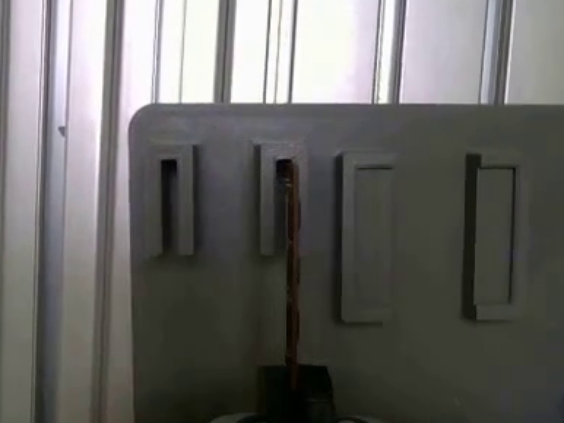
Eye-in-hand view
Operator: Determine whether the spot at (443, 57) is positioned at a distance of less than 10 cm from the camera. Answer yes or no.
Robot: No
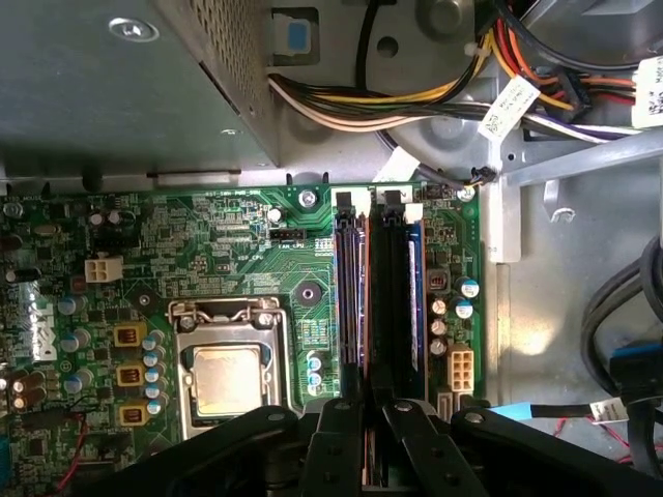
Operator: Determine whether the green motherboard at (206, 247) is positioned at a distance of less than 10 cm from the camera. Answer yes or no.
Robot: No
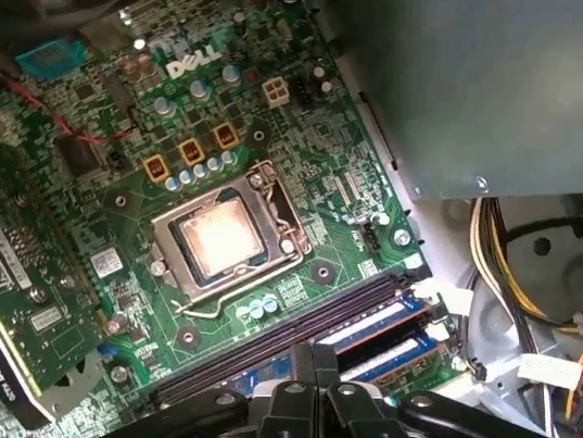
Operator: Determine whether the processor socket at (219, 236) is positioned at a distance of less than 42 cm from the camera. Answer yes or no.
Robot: Yes
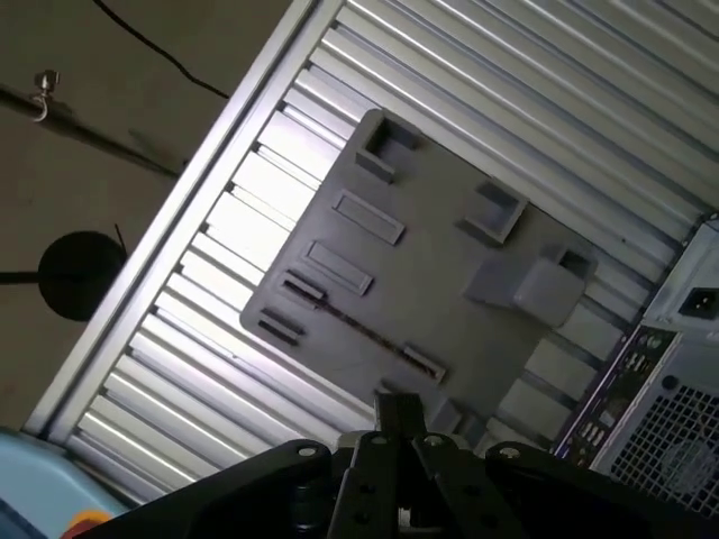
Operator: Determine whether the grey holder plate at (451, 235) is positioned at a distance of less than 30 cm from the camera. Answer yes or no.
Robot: No
